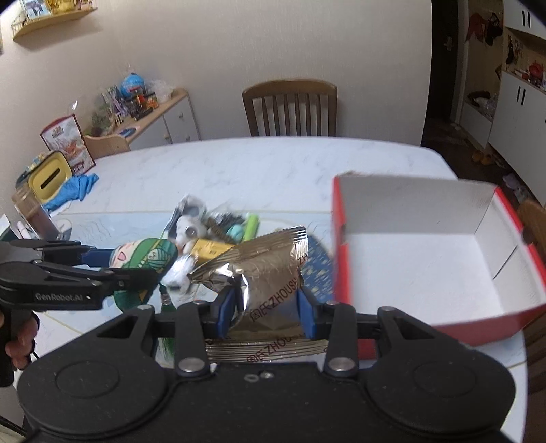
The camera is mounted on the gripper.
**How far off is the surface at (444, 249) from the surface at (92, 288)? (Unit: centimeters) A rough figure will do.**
Best guess: 45 cm.

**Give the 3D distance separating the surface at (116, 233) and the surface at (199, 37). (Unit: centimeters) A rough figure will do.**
About 108 cm apart.

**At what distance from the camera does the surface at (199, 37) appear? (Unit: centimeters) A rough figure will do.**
It's about 95 cm away.

